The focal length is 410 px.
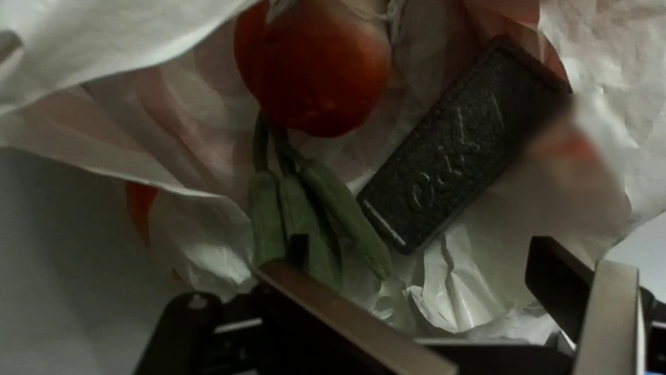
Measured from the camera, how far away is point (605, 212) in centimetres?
16.9

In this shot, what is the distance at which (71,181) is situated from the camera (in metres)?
0.29

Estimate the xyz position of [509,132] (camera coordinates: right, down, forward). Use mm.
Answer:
(93, -29, 213)

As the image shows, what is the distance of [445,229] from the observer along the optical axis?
25.1cm

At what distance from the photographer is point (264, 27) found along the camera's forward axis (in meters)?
0.18

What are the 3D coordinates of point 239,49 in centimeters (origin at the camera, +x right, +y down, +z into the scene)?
(-4.4, -6.5, 19.5)

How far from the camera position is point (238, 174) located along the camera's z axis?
0.896ft

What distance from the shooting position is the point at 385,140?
0.27 metres

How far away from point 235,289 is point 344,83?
0.13 meters

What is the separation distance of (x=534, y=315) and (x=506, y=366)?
136 mm

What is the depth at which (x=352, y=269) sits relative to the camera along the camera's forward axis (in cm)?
27.5

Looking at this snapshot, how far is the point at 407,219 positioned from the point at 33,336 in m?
0.34

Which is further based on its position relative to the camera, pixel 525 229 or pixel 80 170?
pixel 80 170

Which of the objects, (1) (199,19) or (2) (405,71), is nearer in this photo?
(1) (199,19)

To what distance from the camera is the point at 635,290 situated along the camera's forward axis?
0.347ft

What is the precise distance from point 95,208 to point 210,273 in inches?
4.86

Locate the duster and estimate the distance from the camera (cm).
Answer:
(457,151), 22.7 cm
